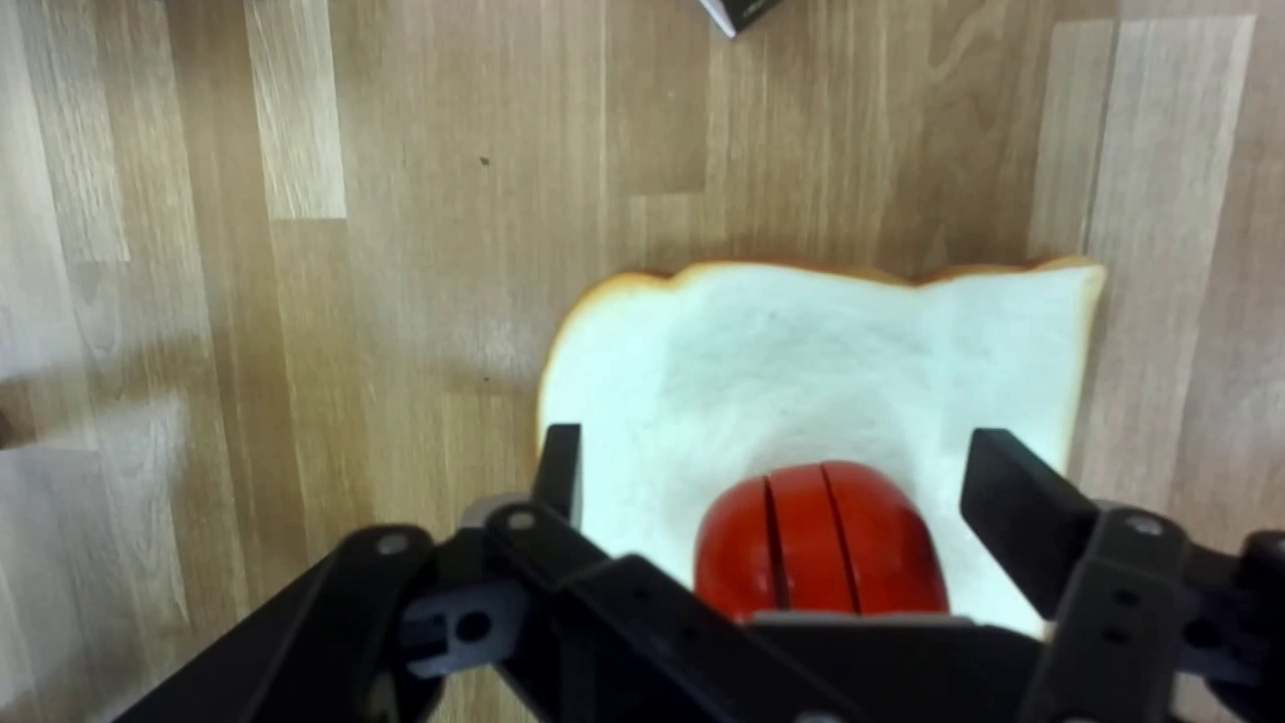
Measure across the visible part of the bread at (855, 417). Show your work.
Physical span: about 12.6 cm
Endpoints: (543, 373), (1069, 448)
Apparent span = sqrt((1069 - 543)^2 + (448 - 373)^2) = 531 px
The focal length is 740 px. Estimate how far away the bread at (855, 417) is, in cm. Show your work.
Distance = focal length * physical span / apparent span = 740 * 12.6 / 531 = 17.6 cm
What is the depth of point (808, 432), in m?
0.180
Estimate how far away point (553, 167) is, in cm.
19.8
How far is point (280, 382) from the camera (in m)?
0.230
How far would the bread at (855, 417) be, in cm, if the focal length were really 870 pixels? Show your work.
Distance = focal length * physical span / apparent span = 870 * 12.6 / 531 = 20.6 cm
